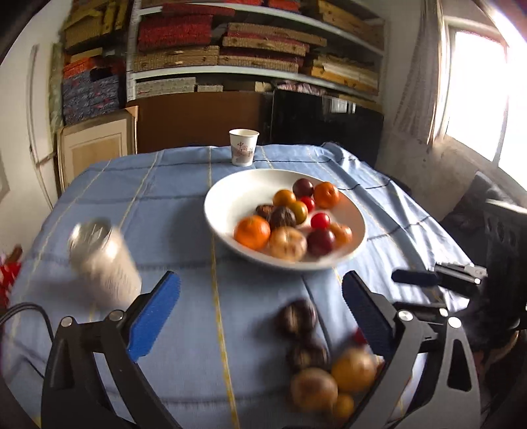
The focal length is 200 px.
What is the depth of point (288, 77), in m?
1.12
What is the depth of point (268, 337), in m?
0.18
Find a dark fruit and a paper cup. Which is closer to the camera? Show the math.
Dark fruit: pixel (296, 318), depth: about 17.9 cm
Paper cup: pixel (244, 147), depth: about 46.6 cm
Compare the depths: 17.9 < 46.6
Closer to the camera: dark fruit
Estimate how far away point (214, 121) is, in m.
1.15
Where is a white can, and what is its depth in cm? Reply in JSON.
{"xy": [104, 261], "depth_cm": 13.6}
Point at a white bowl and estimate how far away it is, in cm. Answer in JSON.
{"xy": [224, 198], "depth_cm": 33.3}
